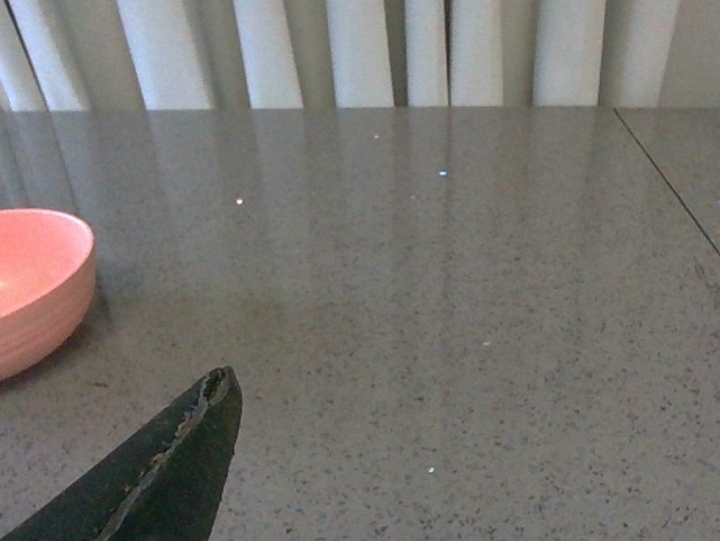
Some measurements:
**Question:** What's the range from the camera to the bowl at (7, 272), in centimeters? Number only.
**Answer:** 38.3

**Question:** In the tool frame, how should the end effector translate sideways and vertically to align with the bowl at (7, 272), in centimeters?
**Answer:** left 26.7, down 14.0

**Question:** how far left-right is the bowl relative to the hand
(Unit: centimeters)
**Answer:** left 26.7

